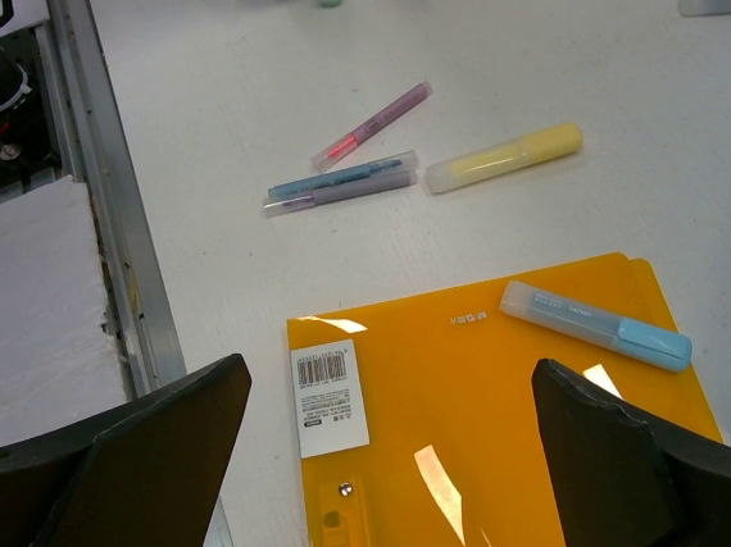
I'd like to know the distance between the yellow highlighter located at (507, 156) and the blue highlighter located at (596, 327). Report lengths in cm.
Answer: about 15 cm
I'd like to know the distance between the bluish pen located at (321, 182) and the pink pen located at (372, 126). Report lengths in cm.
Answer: about 7 cm
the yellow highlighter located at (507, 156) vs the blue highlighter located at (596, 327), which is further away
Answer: the yellow highlighter
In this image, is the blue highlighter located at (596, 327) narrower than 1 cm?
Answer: no
